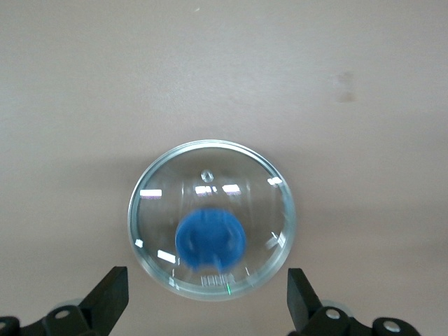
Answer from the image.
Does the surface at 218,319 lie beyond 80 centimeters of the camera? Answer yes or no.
no

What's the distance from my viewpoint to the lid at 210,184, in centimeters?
The depth is 28.4 centimeters.

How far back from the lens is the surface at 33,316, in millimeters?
I'd estimate 305 millimeters.

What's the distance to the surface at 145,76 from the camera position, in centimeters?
26.4 centimeters from the camera.

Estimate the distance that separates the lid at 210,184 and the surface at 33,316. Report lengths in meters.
The distance is about 0.252 meters.

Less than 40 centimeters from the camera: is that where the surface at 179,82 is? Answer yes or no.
yes

